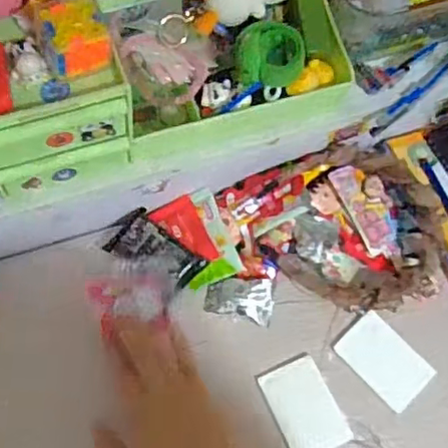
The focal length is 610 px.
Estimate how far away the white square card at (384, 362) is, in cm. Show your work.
Edge pixels: (350, 327), (418, 395)
Real span ≈ 8.3 cm
Span in the image = sqrt((418 - 350)^2 + (395 - 327)^2) = 96 px
Depth = focal length * real span / span in the image = 610 * 8.3 / 96 = 52.7 cm
